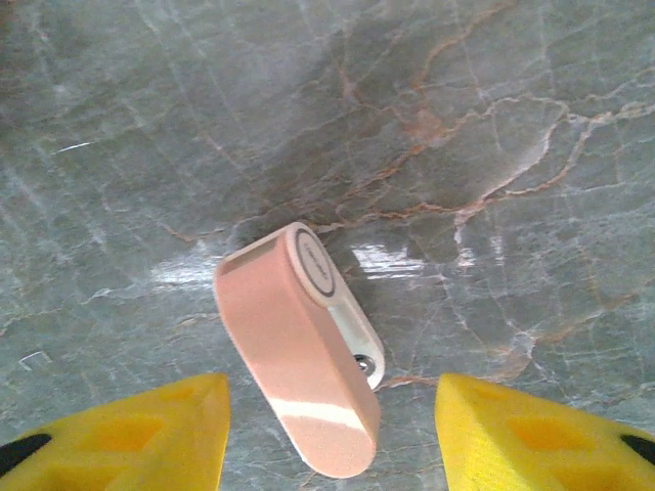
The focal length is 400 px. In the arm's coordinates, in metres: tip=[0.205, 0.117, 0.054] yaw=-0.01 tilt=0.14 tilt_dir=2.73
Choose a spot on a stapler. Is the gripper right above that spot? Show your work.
Stapler: at (302, 358)
Spot straight below the gripper: (336, 371)
Gap right in the image ≈ -0.009 m
Gap up in the image ≈ 0.003 m
Image right, in the arm's axes = (cos(yaw), sin(yaw)) = (cos(-0.01), sin(-0.01)) = (1.000, -0.010)
Image up, in the arm's axes = (-sin(yaw), cos(yaw)) = (0.010, 1.000)
Move = gap right × image right + gap up × image up = -0.009 × (1.000, -0.010) + 0.003 × (0.010, 1.000) = (-0.009, 0.003) m
Goal = tip + move = (0.205, 0.117) + (-0.009, 0.003) = (0.196, 0.120) m
Distance to move = √((-0.009)² + 0.003²) = 0.009 m
Lined up (within 0.02 m)? 0.009 < 0.02, so yes
